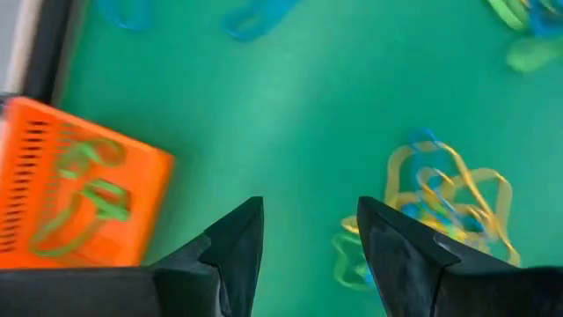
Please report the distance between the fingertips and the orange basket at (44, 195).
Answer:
I'd put it at 10.2 in.
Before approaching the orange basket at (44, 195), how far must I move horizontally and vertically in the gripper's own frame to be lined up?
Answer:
The gripper should go 8.7 in left and 2.2 in down.
